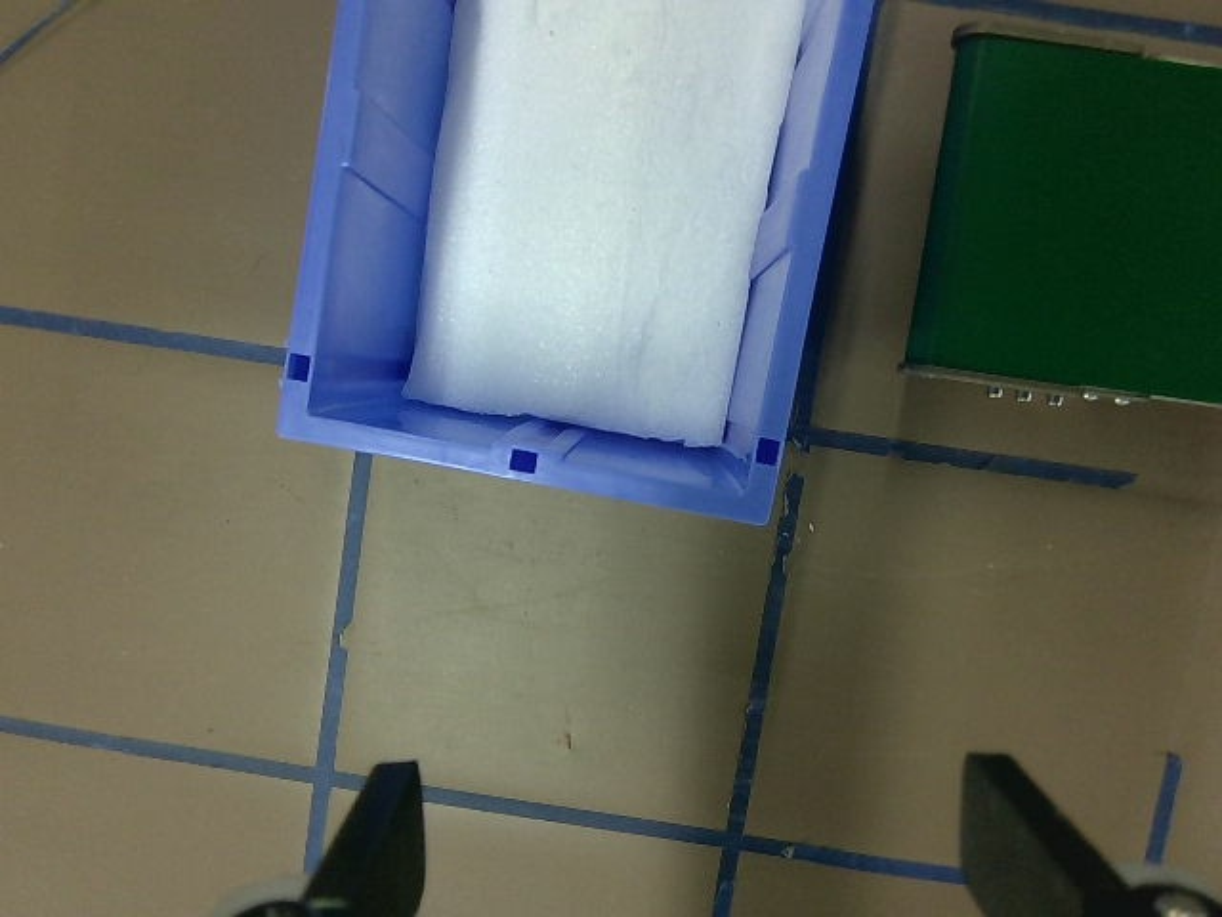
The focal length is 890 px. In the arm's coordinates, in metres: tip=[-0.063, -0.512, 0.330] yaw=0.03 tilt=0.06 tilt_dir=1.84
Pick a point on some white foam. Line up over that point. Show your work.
White foam: at (608, 125)
Where the gripper would land: (653, 534)
Offset right in the picture ≈ -0.019 m
Offset up in the picture ≈ 0.212 m
Picture right, in the arm's axes = (cos(yaw), sin(yaw)) = (cos(0.03), sin(0.03)) = (1.000, 0.030)
Picture up, in the arm's axes = (-sin(yaw), cos(yaw)) = (-0.030, 1.000)
Move = offset right × picture right + offset up × picture up = -0.019 × (1.000, 0.030) + 0.212 × (-0.030, 1.000) = (-0.025, 0.211) m
Target = tip + move = (-0.063, -0.512) + (-0.025, 0.211) = (-0.088, -0.301) m
Distance to move = √((-0.025)² + 0.211²) = 0.212 m
Already lined up (within 0.02 m)? 0.212 ≥ 0.02, so no
